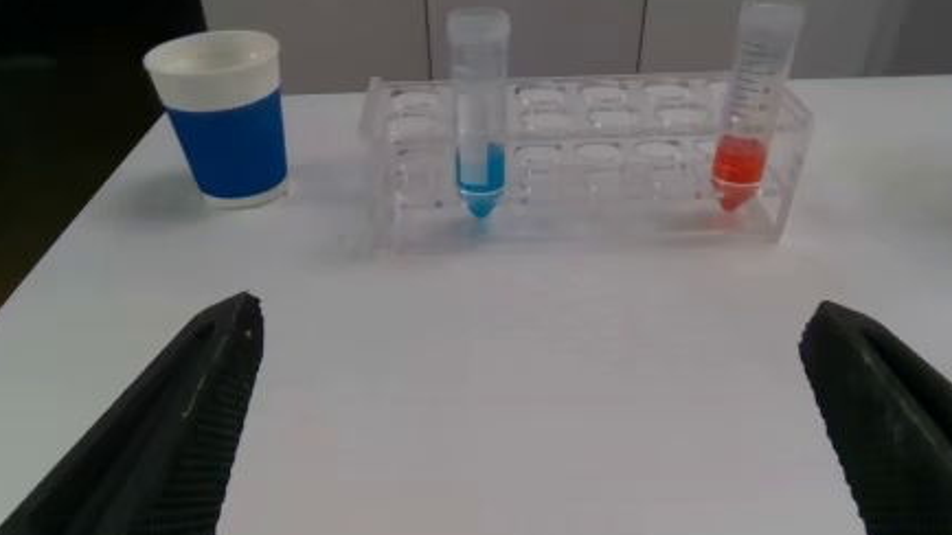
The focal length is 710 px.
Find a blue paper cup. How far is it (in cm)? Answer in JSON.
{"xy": [246, 158], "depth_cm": 43.8}
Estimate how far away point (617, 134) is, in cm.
39.0
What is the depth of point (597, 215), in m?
0.414
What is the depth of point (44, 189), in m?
2.115
